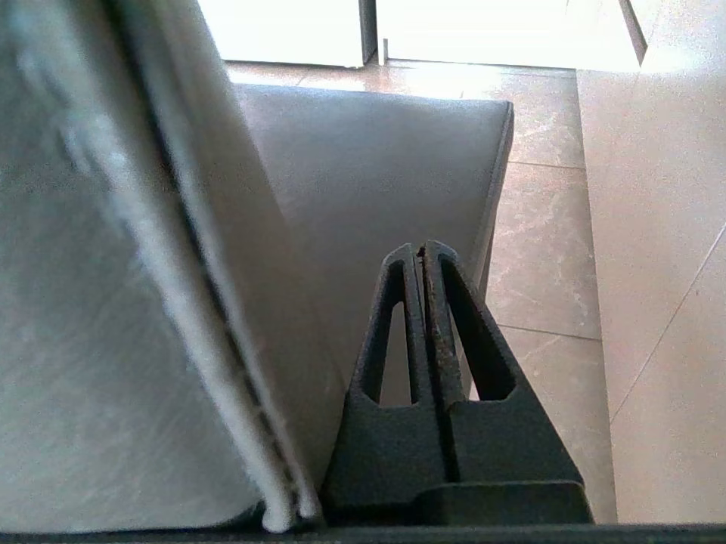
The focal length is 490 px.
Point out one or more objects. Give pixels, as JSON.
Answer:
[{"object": "seat", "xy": [365, 159]}]

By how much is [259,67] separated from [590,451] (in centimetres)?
192.2

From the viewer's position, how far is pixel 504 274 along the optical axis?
3.523 ft

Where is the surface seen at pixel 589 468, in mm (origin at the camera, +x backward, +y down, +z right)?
(-761, 317, 366)

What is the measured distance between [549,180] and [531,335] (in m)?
0.554

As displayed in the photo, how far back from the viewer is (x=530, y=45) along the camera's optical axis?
1.668 meters

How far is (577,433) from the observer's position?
0.796 metres

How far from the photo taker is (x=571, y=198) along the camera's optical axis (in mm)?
1248

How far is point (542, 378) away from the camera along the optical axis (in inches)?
34.52

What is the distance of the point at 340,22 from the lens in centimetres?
188.9

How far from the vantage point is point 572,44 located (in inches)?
63.39

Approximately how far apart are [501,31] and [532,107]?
0.994 feet

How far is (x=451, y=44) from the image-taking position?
174.6 cm

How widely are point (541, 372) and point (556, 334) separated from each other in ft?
0.319

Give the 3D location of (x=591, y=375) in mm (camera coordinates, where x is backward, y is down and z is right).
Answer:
(-869, 189, 419)
